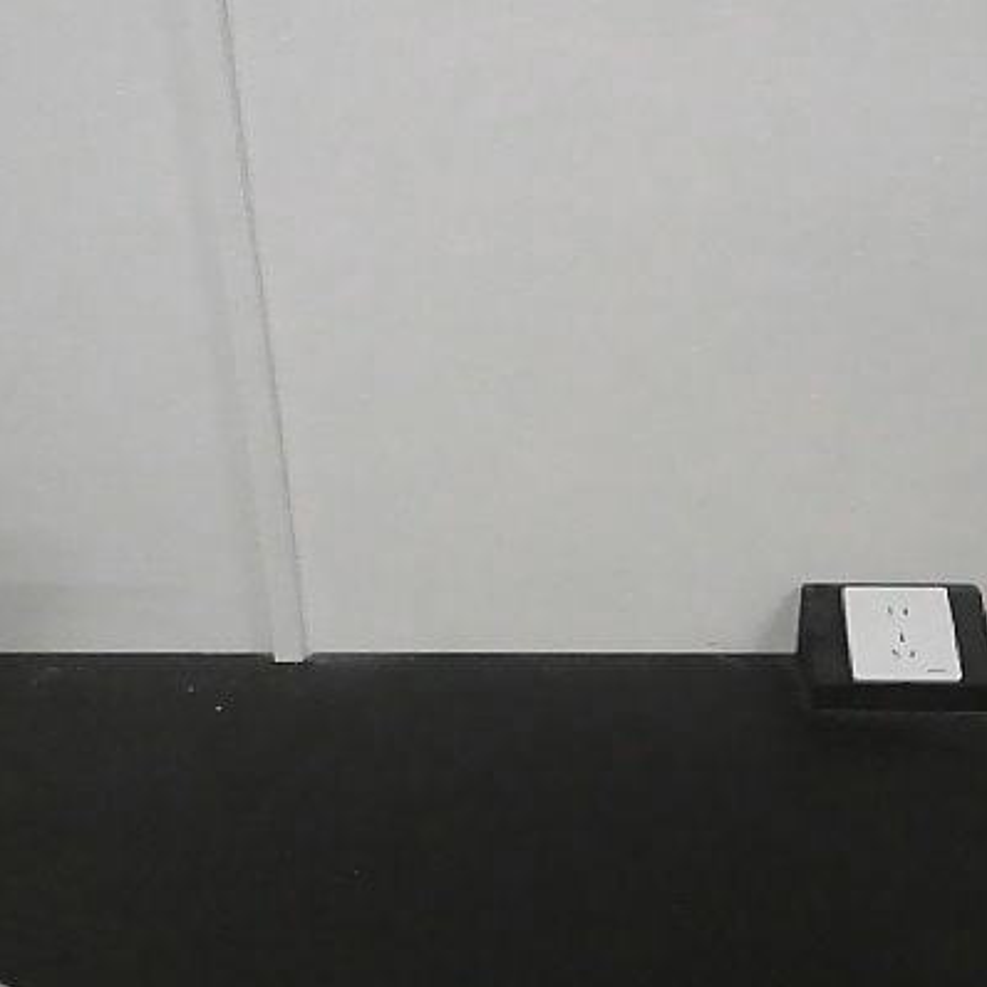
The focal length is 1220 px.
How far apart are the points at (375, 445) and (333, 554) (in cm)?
10.5
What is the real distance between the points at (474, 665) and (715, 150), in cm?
45.2
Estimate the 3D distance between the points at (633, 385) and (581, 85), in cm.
22.2
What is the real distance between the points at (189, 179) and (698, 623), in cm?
52.8
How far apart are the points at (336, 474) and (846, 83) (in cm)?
48.7
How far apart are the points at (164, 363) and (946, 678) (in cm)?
66.0
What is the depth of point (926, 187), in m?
0.891
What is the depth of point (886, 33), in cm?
85.3
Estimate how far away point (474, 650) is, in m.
1.052
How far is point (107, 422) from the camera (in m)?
0.977
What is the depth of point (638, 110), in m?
0.866
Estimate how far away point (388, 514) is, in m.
1.000
